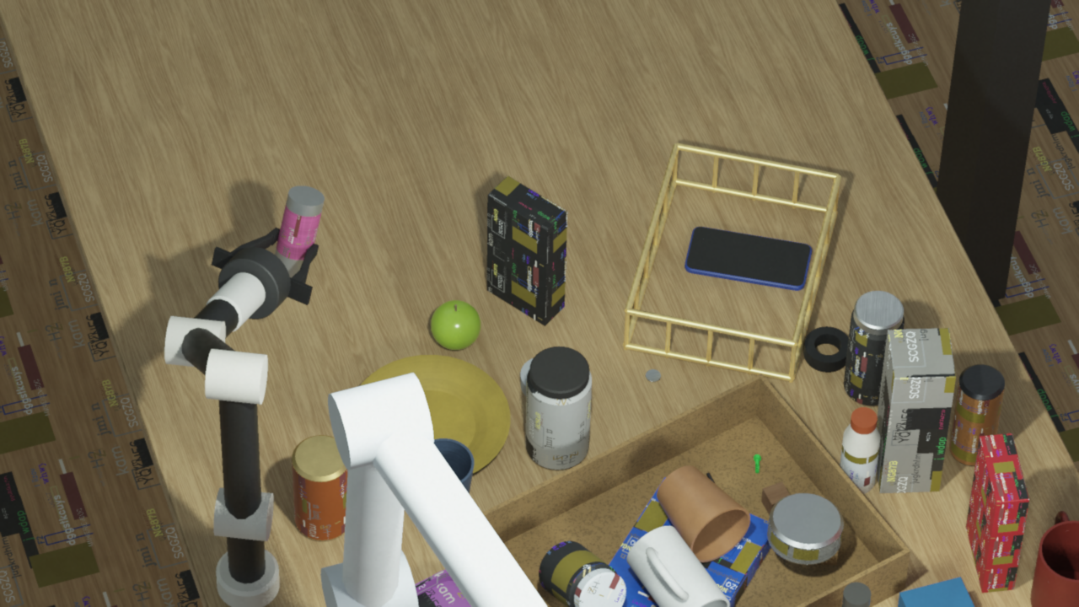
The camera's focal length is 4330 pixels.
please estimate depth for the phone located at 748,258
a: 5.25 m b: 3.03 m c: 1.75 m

a

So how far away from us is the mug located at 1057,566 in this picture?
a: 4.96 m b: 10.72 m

a

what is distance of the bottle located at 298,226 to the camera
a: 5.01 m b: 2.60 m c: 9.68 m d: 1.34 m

a

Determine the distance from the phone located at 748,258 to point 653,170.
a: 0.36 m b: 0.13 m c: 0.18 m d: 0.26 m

c

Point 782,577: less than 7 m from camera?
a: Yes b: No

a

